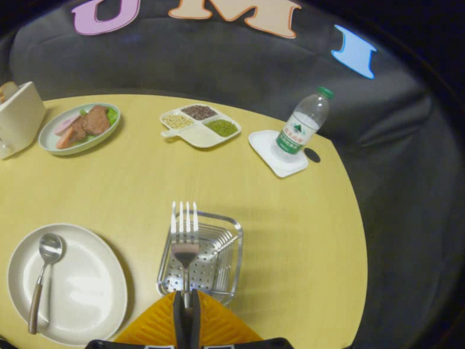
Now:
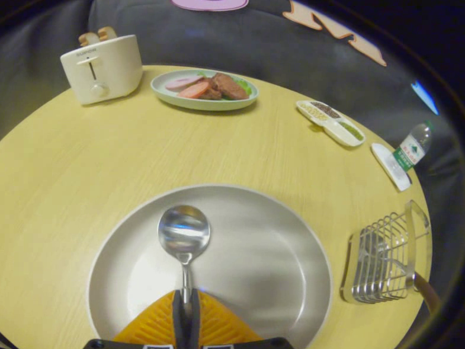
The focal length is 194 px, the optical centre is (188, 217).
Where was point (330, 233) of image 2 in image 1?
[153, 239]
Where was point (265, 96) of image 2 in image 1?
[135, 116]
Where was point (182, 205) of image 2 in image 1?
[47, 234]
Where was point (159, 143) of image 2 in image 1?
[42, 191]
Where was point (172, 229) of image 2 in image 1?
[43, 248]
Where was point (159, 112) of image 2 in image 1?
[45, 161]
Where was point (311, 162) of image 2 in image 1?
[150, 178]
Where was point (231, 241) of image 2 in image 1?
[73, 255]
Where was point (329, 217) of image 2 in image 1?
[154, 226]
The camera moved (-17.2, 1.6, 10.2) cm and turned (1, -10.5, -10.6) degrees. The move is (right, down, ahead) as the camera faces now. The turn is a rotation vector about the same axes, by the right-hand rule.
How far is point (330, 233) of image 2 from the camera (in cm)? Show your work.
In image 1: (153, 239)
Lens distortion: too large to triangulate
Depth by eye ≈ 18.4 cm
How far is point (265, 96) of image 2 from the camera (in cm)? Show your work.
In image 1: (135, 116)
Lens distortion: too large to triangulate
Depth by eye ≈ 32.5 cm
